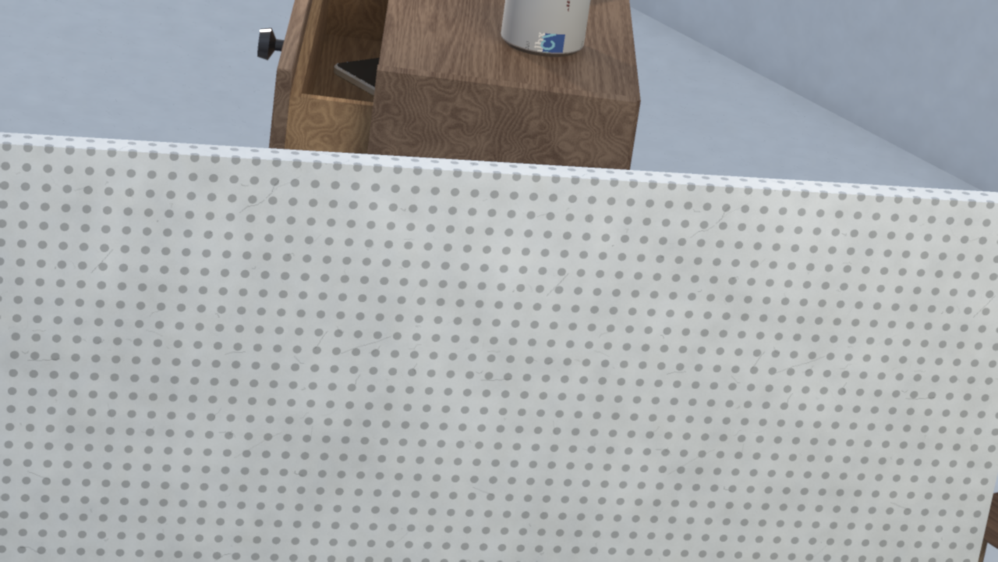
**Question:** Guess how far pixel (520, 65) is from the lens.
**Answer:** 213 centimeters

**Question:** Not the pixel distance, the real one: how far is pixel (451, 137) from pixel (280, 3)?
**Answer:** 427 centimeters

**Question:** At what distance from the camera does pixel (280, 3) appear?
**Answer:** 631 centimeters

